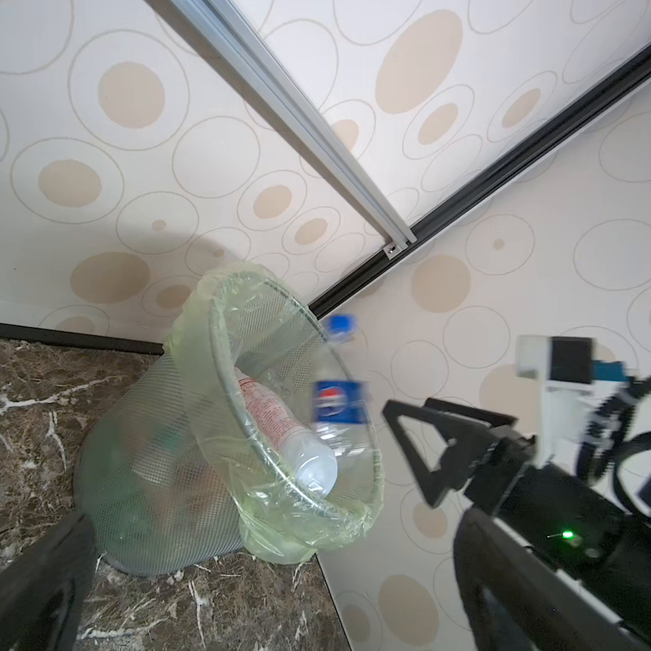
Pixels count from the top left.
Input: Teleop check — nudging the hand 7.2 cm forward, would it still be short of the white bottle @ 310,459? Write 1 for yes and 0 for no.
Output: 1
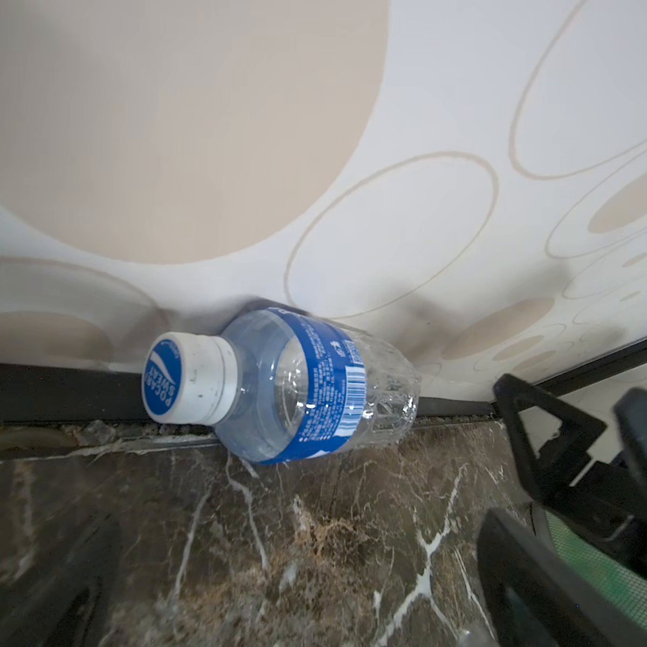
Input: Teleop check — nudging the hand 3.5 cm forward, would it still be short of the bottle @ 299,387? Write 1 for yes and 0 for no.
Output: 1
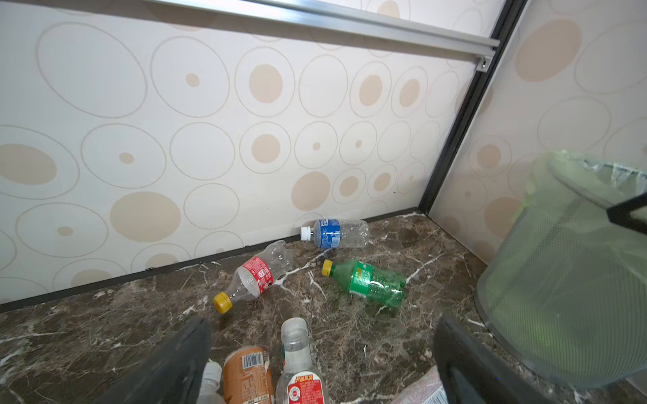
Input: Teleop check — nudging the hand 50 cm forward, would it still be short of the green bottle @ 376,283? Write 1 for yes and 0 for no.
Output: 0
